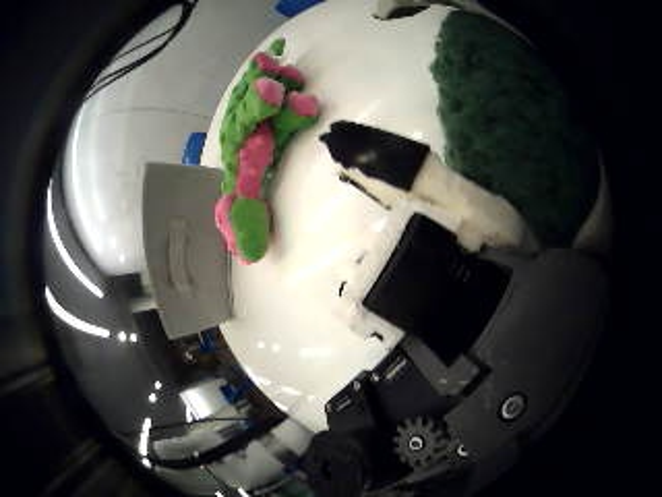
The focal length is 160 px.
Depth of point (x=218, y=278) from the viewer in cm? 26.6 cm
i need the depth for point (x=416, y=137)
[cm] 7.8 cm
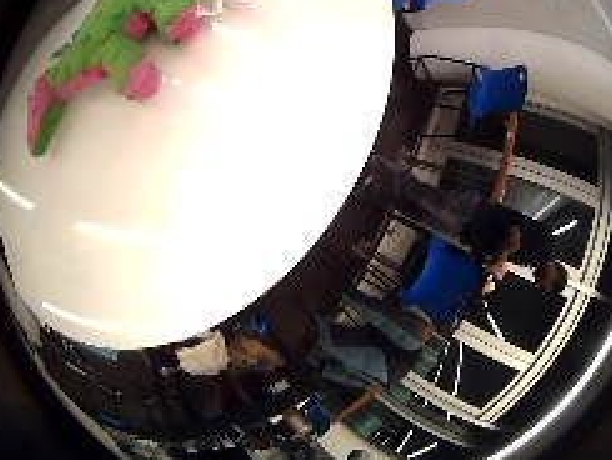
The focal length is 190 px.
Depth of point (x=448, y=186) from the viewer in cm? 190.8 cm
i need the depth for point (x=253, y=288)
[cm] 34.4 cm
